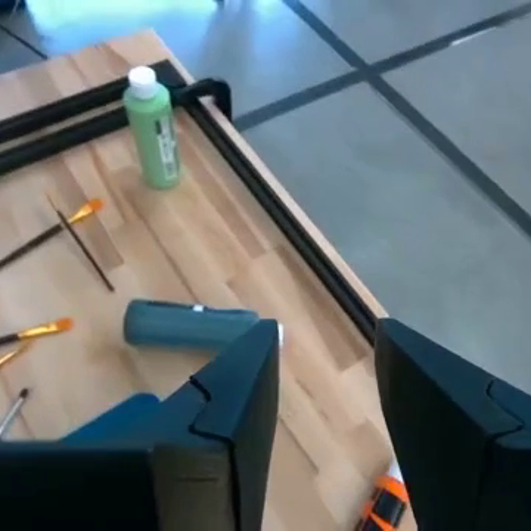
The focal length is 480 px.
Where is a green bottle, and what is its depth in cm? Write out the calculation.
Pixel: (149, 109)
Edges: (132, 131), (172, 124)
Apparent size = sqrt((172 - 132)^2 + (131 - 124)^2) = 41 px
True size: about 4.7 cm
Distance = focal length * true size / apparent size = 480 * 4.7 / 41 = 55.0 cm
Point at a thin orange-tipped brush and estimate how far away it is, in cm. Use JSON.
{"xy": [61, 325], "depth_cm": 52.8}
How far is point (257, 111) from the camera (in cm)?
197.0
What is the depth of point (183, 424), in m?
0.06
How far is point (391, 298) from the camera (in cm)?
156.7
